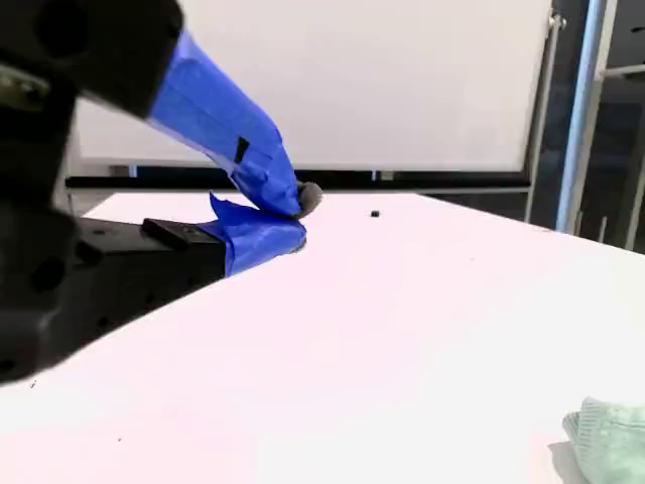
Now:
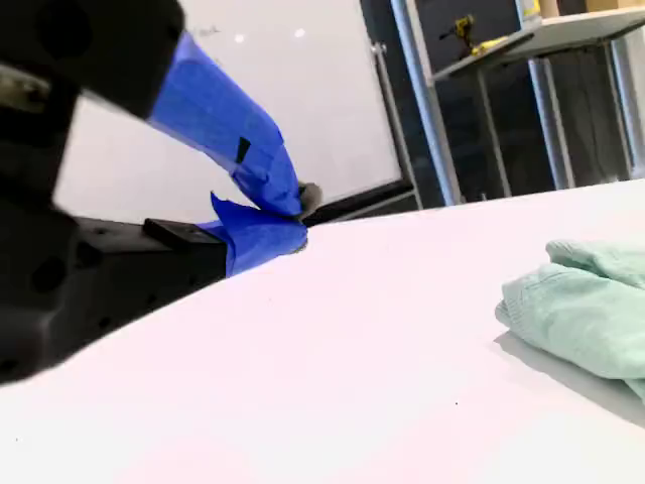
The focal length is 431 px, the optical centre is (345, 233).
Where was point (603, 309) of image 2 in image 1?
out of view
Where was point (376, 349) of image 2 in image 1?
[413, 391]
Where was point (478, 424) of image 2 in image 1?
out of view
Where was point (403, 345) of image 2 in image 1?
[442, 401]
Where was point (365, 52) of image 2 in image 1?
[540, 23]
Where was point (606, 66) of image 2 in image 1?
out of view
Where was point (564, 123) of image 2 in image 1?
out of view
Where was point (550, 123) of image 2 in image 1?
out of view
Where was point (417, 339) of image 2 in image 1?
[460, 400]
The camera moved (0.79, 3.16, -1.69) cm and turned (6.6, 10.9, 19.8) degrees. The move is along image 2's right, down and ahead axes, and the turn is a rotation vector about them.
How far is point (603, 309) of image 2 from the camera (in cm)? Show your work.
Same point in image 1: out of view, so can't triangulate
Depth by eye: about 14.3 cm
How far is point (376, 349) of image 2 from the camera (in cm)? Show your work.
Same point in image 1: (413, 391)
Lens distortion: too large to triangulate
Depth by eye: about 21.5 cm
